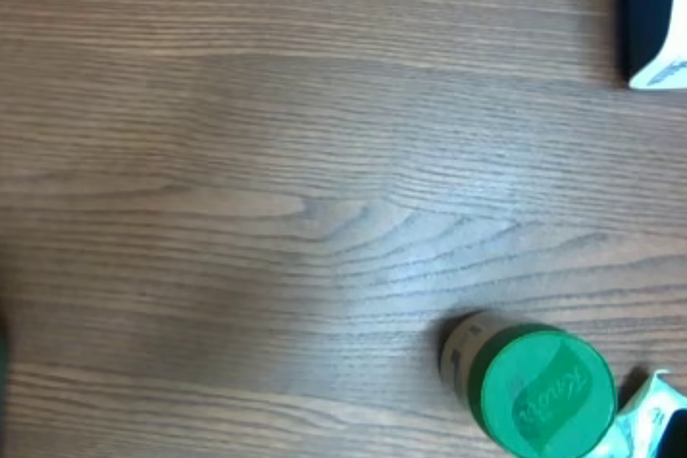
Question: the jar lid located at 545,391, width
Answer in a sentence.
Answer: The estimated width of the jar lid located at 545,391 is 6.4 cm.

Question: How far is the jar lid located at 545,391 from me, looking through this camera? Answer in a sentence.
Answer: In camera coordinates, the jar lid located at 545,391 has a depth of 29.7 cm.

